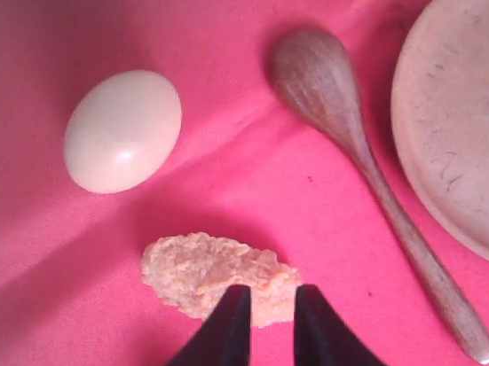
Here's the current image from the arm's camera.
How far do I need to slide sideways to line up with the wooden spoon @ (370, 169)?
Right 4.9 cm
Does reaching the wooden plate @ (485, 133) mean moving the hand left or right?
Right
Checking: how far is the wooden plate @ (485, 133) from my camera right now?
20.7 cm
How much further along its pointing direction must the tool tip go to reach the level of the wooden spoon @ (370, 169)?
9.6 cm
